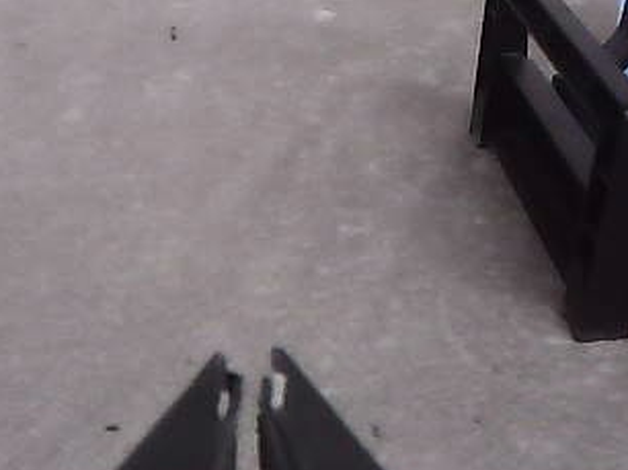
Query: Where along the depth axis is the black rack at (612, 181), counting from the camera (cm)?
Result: 26.0 cm
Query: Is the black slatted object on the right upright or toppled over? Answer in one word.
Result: Upright
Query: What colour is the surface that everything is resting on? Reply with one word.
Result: Grey
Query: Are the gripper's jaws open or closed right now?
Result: The gripper is nearly closed, with just a narrow gap between its fingertips.
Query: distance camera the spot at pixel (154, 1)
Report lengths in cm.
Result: 48.8 cm
